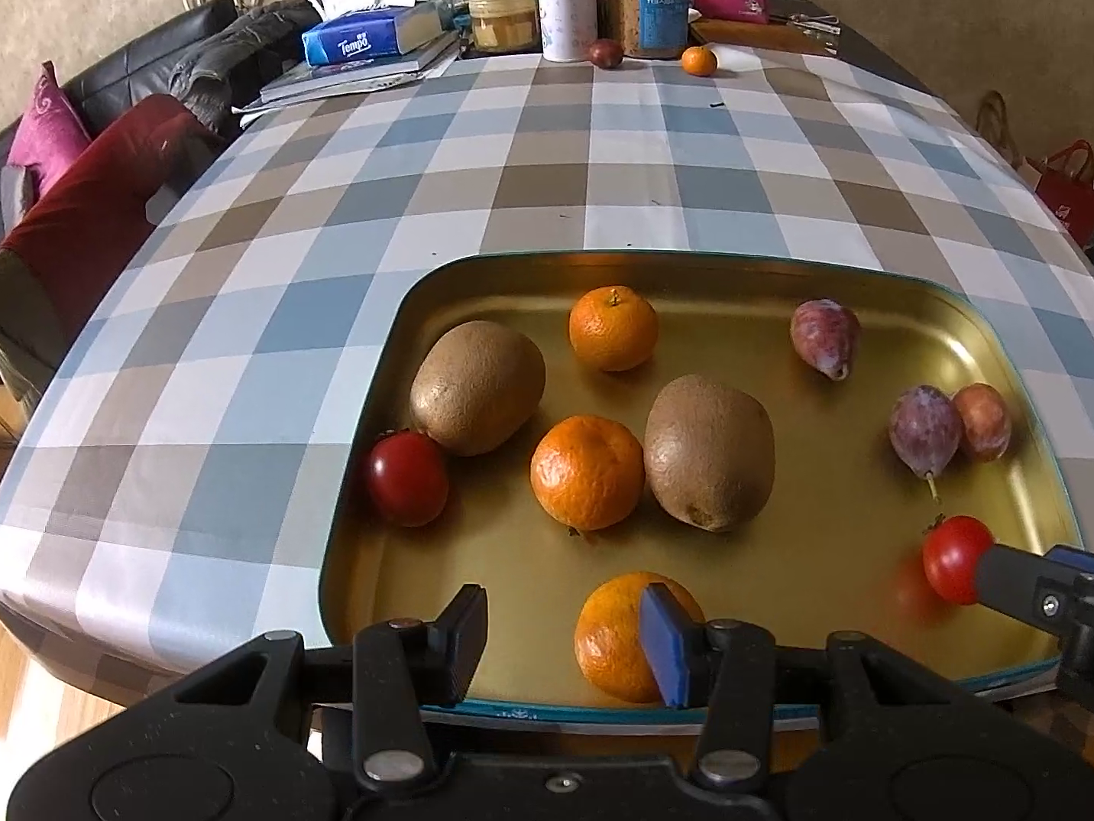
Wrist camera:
Shove the dark fruit at (825, 330) toward the mandarin at (587, 468): does it go right or left in this picture? -> Left
Moving your eyes downward from the top of the picture, which do you hit first: the dark fruit at (825, 330) or the mandarin at (587, 468)? -> The dark fruit
Rotating the picture 90 degrees counterclockwise, which would sit farther left, the dark fruit at (825, 330) or the mandarin at (587, 468)? -> The dark fruit
Were the wrist camera rolled upside down about its lens axis, would the dark fruit at (825, 330) show up to the left or right of the mandarin at (587, 468)? -> Left
